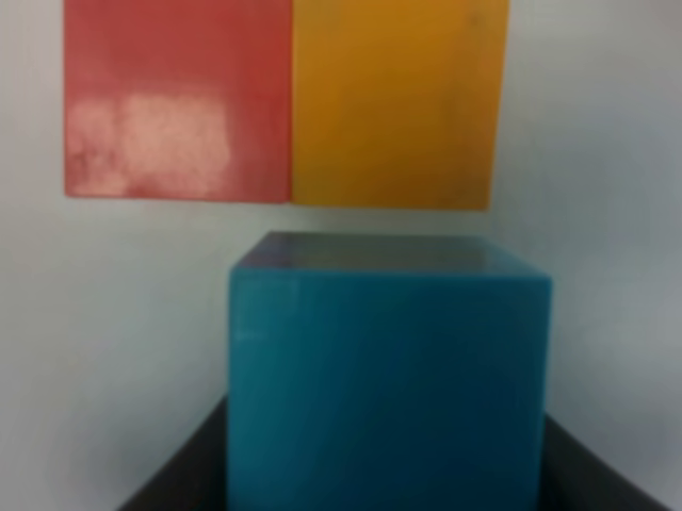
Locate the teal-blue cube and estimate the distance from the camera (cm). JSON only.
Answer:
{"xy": [389, 384], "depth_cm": 9.4}

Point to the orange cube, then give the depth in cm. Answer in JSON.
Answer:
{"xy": [400, 103], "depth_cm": 12.5}

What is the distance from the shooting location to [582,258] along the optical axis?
0.177 m

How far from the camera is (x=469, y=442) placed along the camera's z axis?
0.096 meters

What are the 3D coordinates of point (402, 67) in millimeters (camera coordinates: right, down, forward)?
(11, -36, 124)

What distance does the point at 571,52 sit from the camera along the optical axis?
16.6 centimetres

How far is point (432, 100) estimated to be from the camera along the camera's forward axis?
0.125 meters

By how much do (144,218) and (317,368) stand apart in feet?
0.282

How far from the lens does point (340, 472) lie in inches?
3.79

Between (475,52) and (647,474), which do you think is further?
(475,52)

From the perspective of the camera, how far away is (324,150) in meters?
0.126

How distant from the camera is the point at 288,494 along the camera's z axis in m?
0.097

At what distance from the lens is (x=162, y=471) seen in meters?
0.106

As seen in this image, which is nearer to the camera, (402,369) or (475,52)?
(402,369)

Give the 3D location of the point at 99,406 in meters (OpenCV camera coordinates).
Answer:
(-0.063, 0.039, 0.169)

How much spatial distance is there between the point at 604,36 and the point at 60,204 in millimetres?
142

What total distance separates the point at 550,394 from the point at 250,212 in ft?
0.320

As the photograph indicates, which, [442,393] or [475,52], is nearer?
[442,393]

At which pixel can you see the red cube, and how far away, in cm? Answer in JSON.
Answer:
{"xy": [178, 101], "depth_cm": 12.4}

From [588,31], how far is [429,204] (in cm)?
7.3
